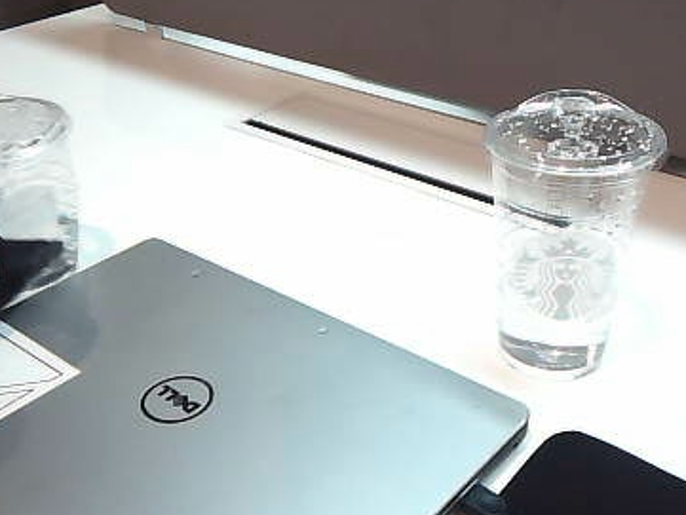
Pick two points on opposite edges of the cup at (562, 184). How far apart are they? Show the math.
True size ≈ 16.2 cm
Edges: (509, 355), (592, 92)
Size in pixels = sqrt((592 - 509)^2 + (355 - 92)^2) = 276 px
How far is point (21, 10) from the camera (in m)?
2.44
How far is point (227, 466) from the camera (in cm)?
44.4
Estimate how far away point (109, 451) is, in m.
0.46
